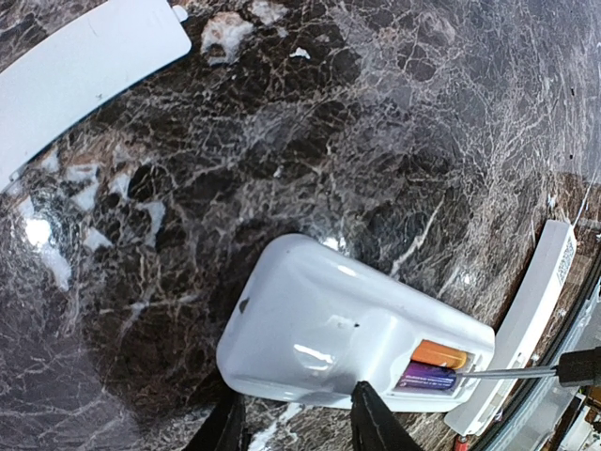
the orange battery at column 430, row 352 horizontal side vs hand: right
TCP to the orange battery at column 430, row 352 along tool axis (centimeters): 1.4
